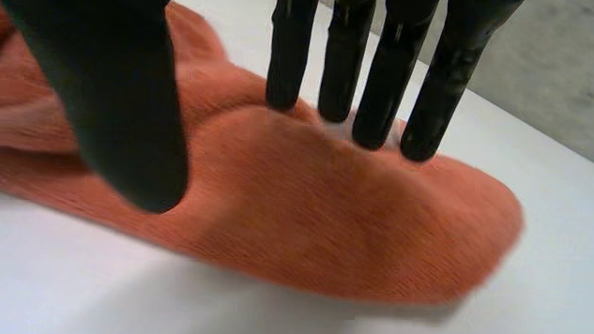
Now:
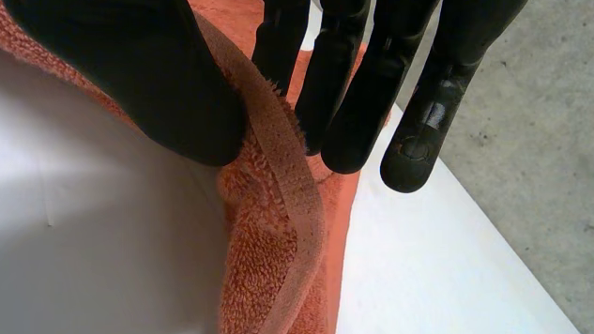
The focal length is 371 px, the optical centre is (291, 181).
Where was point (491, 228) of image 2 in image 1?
out of view
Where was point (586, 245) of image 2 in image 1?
out of view
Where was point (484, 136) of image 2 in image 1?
[588, 94]
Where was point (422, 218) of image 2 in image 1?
[543, 202]
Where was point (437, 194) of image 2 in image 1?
[552, 172]
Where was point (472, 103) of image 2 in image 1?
[561, 65]
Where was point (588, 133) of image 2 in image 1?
out of view
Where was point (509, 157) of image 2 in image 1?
out of view
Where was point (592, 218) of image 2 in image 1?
out of view
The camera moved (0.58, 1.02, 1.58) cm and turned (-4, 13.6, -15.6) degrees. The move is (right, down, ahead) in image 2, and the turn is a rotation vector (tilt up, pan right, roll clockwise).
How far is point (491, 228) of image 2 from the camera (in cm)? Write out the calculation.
Match in image 1: out of view, so can't triangulate
Estimated depth ≈ 59.3 cm
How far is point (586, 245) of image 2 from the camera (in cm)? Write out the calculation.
Match in image 1: out of view, so can't triangulate
Estimated depth ≈ 55.9 cm
